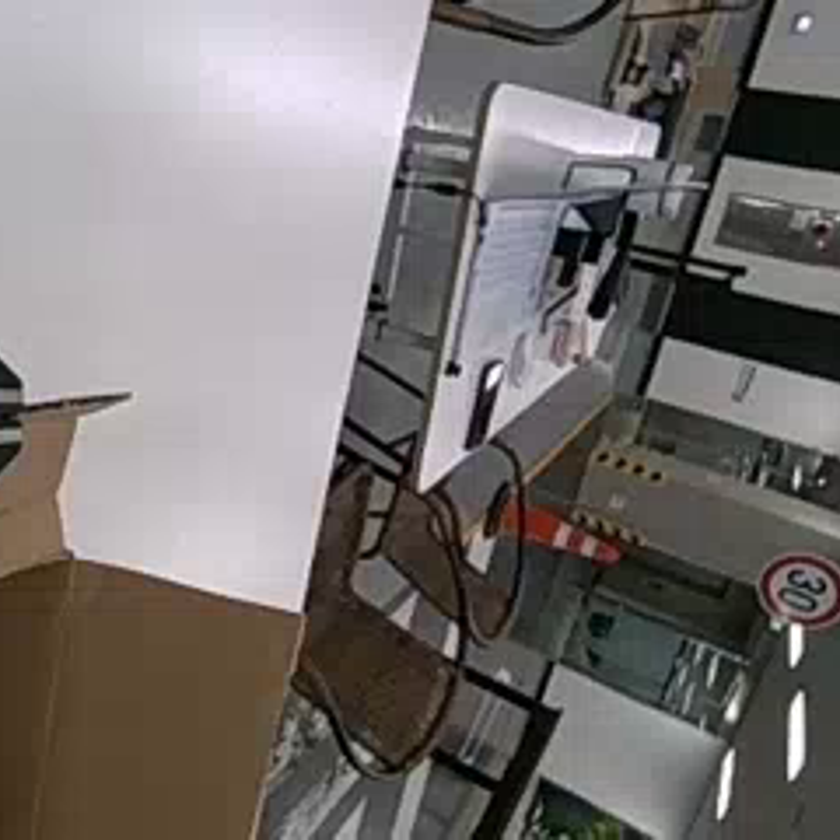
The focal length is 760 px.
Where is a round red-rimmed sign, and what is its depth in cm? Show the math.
Position in the image: (803, 582)
Edges: (806, 554), (806, 628)
Size in pixels = 628 - 554 = 74 px
Real size: about 43.8 cm
Distance from the camera = focal length * real size / size in pixels = 760 * 43.8 / 74 = 449.8 cm
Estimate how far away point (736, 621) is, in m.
9.957
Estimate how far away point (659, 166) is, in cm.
130.4
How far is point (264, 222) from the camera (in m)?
0.433
